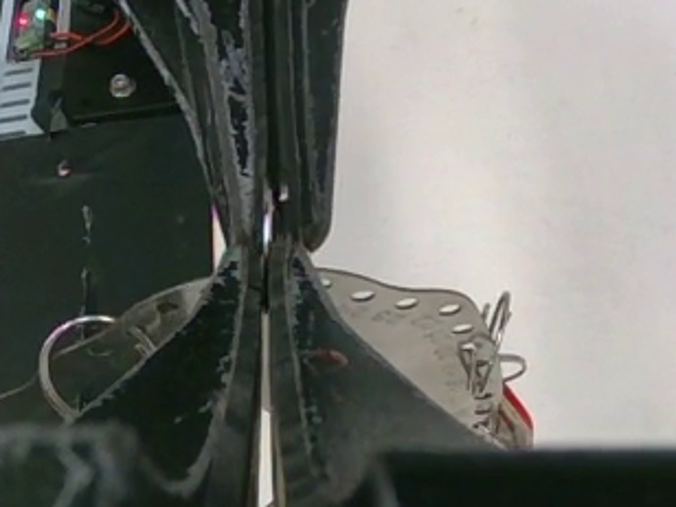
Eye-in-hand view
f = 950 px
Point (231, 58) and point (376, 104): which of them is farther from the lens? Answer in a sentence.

Between point (231, 58) and point (376, 104), the object deeper in the scene is point (376, 104).

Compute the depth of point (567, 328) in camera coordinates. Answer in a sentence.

Point (567, 328) is at a depth of 41.7 centimeters.

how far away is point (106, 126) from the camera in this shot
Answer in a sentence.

The z-distance from the camera to point (106, 126) is 49.4 centimeters.

